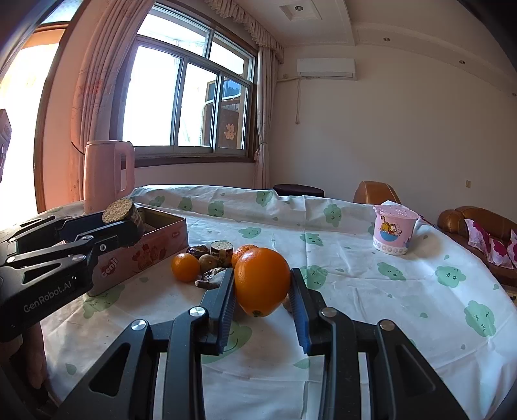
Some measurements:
- If the arm carries something sideways from the pink cartoon cup to the orange @ (x=262, y=274), which direction does it move across the picture, right or left?
(1) right
(2) left
- 2
- Poking the orange @ (x=262, y=274) so it drifts toward the pink cartoon cup: right or left side, as the camera sees it?
(1) left
(2) right
- 1
- If this were one lens of a stereo pair, which would show the larger disparity between left and right images: the orange @ (x=262, y=274) or the pink cartoon cup?
(1) the pink cartoon cup
(2) the orange
- 2
- If someone said the pink cartoon cup is farther from the camera than the orange @ (x=262, y=274), would they be right or wrong?
(1) right
(2) wrong
- 1
